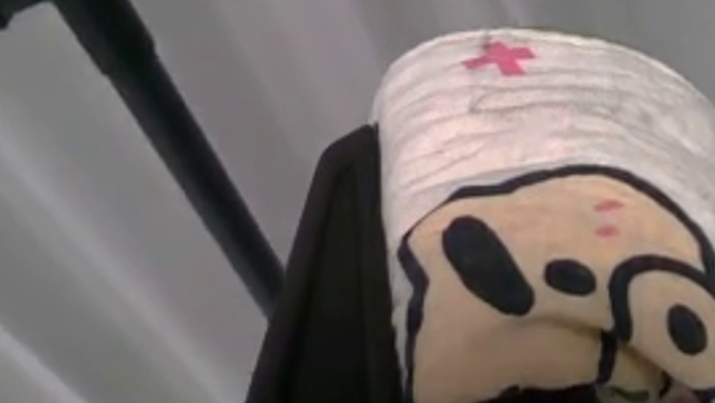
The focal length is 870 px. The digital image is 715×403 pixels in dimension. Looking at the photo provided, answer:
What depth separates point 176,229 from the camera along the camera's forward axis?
3.884ft

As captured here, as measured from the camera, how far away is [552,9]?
40.58 inches

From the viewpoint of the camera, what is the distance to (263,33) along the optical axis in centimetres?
99.1

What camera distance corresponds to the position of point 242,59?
1007mm

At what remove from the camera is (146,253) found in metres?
1.198

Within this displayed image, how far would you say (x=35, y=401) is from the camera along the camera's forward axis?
1.336 meters
